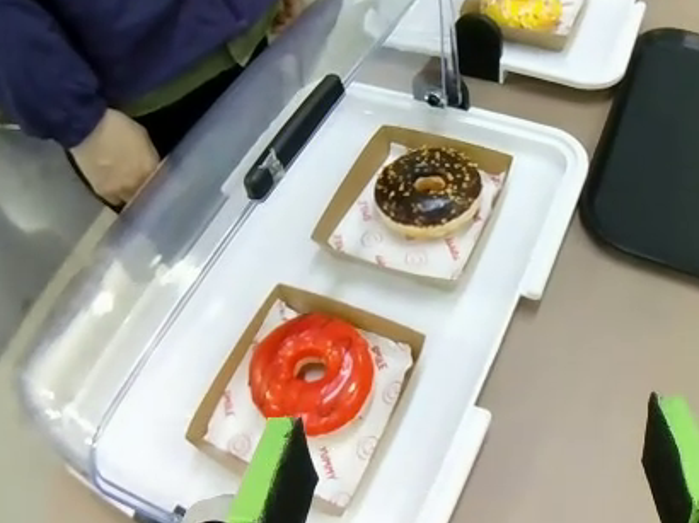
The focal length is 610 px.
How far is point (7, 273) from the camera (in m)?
1.734
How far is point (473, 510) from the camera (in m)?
0.401
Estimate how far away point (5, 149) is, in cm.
209.3
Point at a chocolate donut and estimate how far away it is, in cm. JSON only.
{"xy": [427, 193], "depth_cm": 53.2}
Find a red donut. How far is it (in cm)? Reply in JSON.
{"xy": [306, 341], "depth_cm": 44.0}
